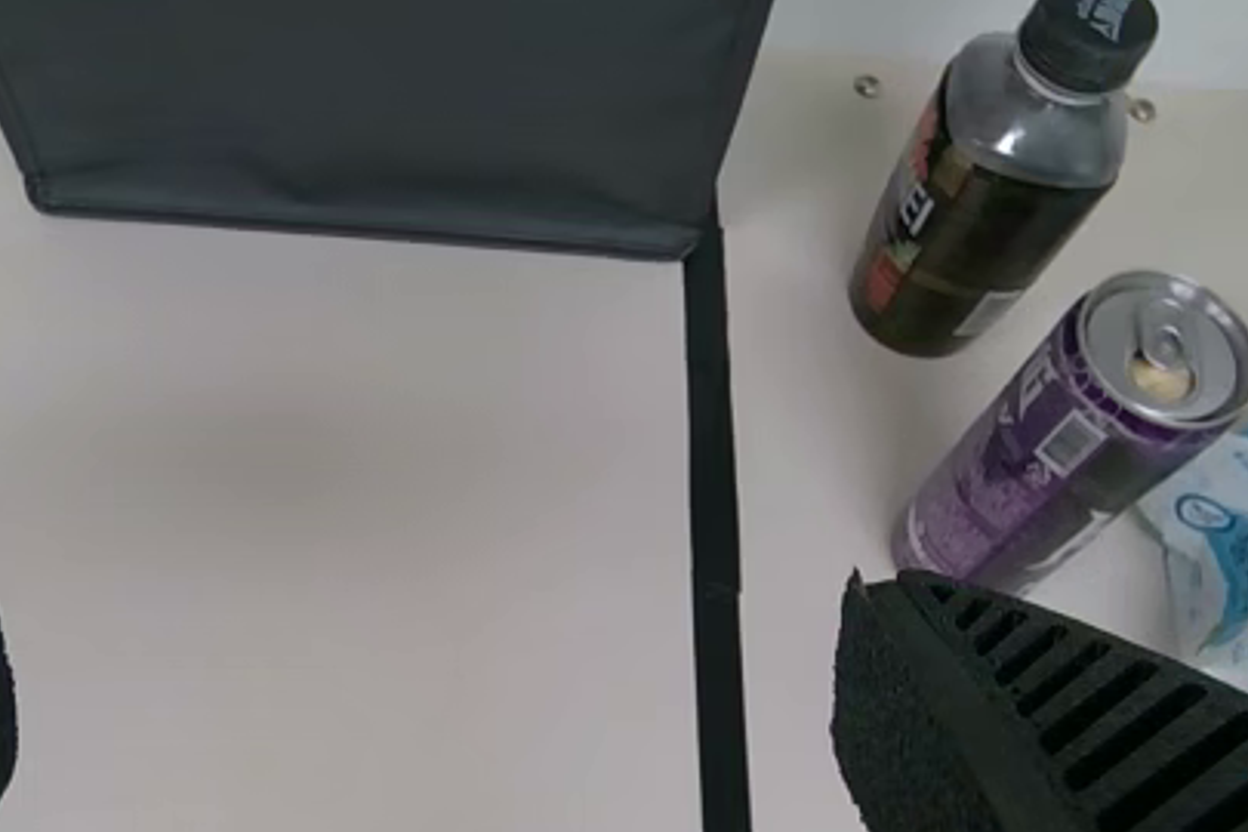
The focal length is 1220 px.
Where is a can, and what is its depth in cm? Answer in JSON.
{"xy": [1147, 365], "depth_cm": 35.4}
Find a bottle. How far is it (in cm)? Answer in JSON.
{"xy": [1018, 140], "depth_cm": 42.1}
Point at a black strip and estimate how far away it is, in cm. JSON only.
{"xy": [710, 408], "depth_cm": 51.2}
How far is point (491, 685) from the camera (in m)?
0.453
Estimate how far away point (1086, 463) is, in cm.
36.8
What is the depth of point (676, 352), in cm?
52.4
